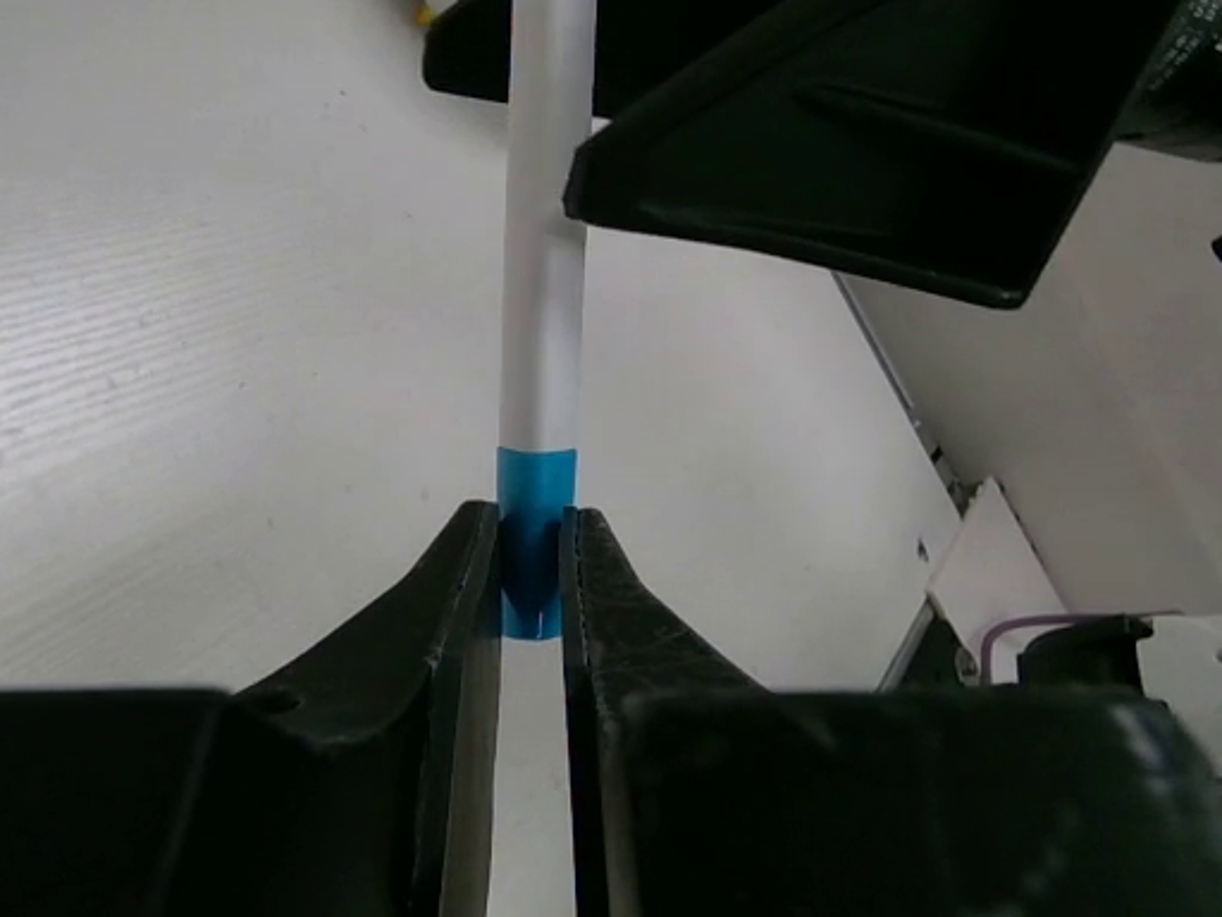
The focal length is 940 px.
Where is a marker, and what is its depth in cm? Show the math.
Location: (550, 13)
Endpoints: (506, 238), (582, 241)
Size in the image = sqrt((582 - 506)**2 + (241 - 238)**2) = 76 px
True size ~ 1.2 cm
Distance from the camera = focal length * true size / size in the image = 940 * 1.2 / 76 = 14.8 cm
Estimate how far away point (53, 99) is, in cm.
31.7
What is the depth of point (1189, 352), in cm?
66.3
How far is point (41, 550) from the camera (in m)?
0.268
